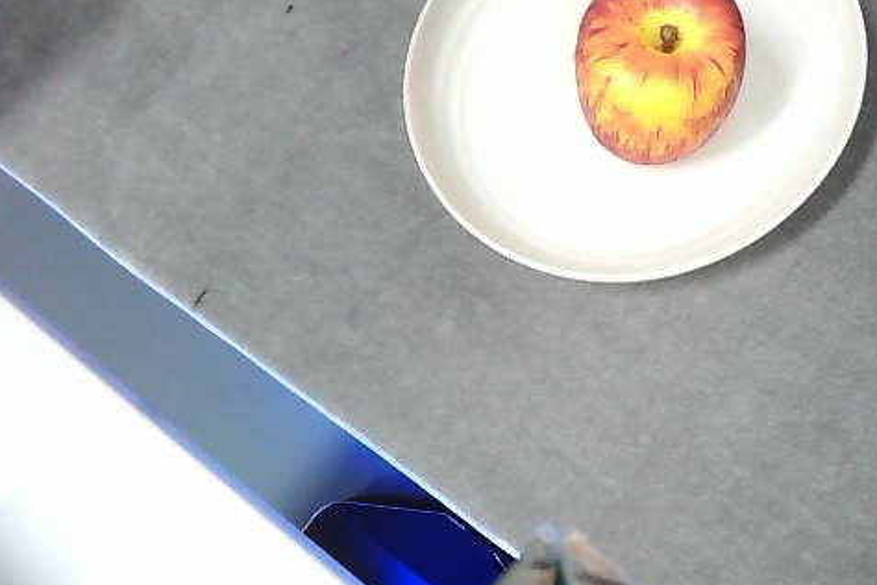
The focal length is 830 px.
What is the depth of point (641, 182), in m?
0.38
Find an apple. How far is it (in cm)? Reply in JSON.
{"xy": [663, 37], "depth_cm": 32.2}
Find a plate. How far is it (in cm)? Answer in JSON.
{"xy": [506, 149], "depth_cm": 39.0}
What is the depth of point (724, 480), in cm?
34.5
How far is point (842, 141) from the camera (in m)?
0.34
